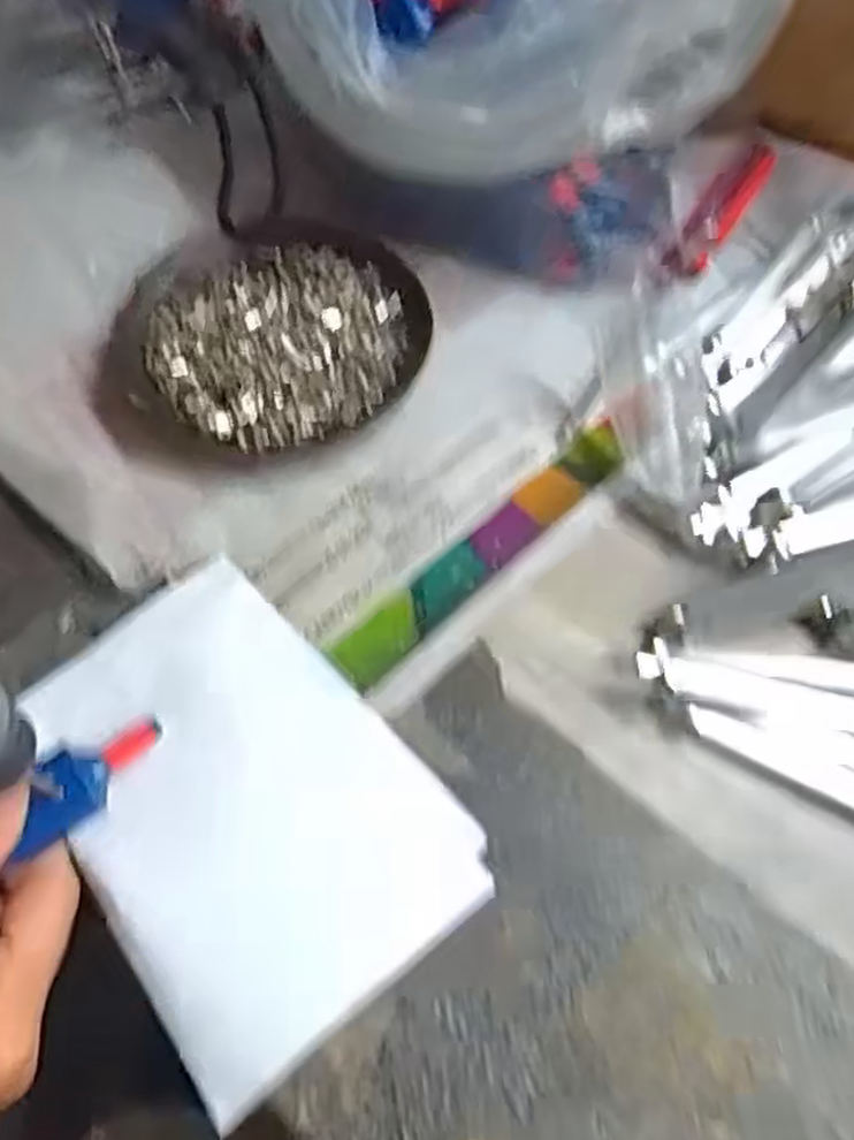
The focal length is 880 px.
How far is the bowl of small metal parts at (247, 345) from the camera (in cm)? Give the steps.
Edge pixels: (108, 343), (432, 343)
True size ≈ 12.4 cm
Size in the image = 432 - 108 = 324 px
Distance = focal length · true size / size in the image = 880 · 12.4 / 324 = 33.7 cm
